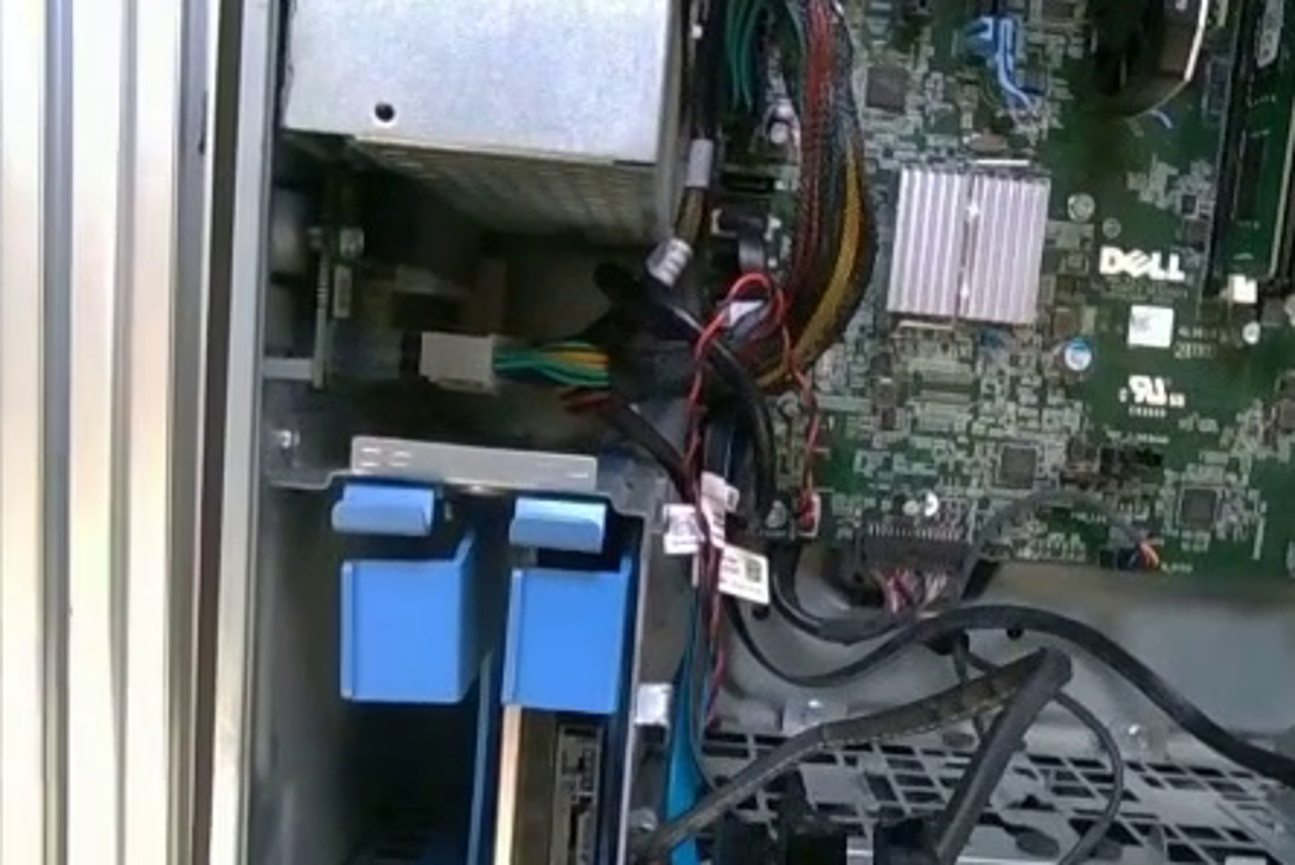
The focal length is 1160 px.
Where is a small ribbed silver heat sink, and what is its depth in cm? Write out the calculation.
Position in the image: (964, 246)
Endpoints: (961, 320), (974, 163)
Size in pixels = sqrt((974 - 961)^2 + (320 - 163)^2) = 158 px
Physical size ≈ 4.4 cm
Depth = focal length * physical size / size in pixels = 1160 * 4.4 / 158 = 32.3 cm
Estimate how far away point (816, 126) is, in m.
0.262
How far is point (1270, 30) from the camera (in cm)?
31.5
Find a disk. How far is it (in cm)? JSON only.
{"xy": [566, 822], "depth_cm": 21.9}
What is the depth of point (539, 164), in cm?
19.7
